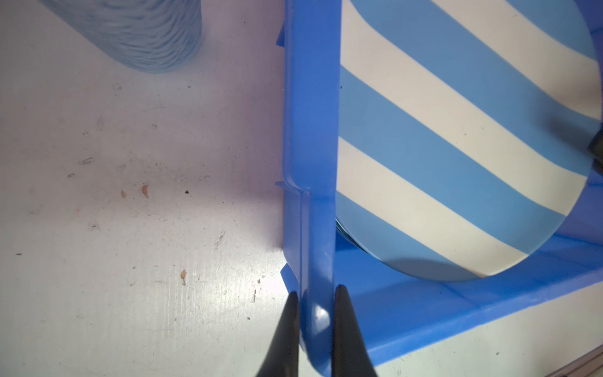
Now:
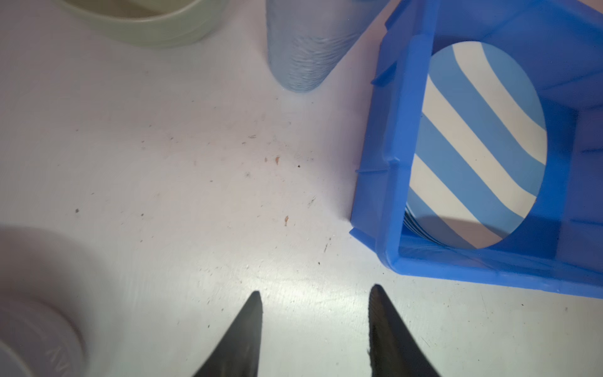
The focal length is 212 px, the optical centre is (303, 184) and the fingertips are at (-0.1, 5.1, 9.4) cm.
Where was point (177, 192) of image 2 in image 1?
out of view
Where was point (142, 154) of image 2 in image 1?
out of view
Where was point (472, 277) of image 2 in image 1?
[450, 331]
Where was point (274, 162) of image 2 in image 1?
[141, 195]
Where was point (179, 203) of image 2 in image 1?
out of view
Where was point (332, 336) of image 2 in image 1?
out of view
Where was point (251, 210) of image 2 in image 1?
[115, 281]
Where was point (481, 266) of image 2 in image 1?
[462, 305]
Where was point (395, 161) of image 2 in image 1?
[303, 190]
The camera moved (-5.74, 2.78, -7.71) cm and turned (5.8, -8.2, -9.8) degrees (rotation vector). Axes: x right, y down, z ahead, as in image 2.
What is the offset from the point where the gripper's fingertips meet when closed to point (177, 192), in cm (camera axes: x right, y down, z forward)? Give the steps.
Same point in image 1: out of view, so can't triangulate
Depth ~ 21.5 cm
Right of the camera = (x - centre x) * depth / focal length = (177 - 303) * 21.5 / 212 = -12.8 cm
Down from the camera = (y - centre y) * depth / focal length = (192 - 184) * 21.5 / 212 = 0.8 cm
From the fingertips = (right, down, depth) - fingertips = (-12.8, 0.8, 21.5) - (-0.1, 5.1, 9.4) = (-12.7, -4.3, 12.1) cm
If I closed now, would that point be between the fingertips? no
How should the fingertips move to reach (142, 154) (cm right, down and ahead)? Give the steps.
Same point in image 1: out of view, so can't triangulate
Depth ~ 20.7 cm
Right of the camera ~ -15.8 cm
Down from the camera ~ -2.8 cm
From the fingertips = (right, down, depth) - fingertips = (-15.8, -2.8, 20.7) - (-0.1, 5.1, 9.4) = (-15.7, -7.9, 11.3) cm
If I closed now, would that point be between the fingertips? no
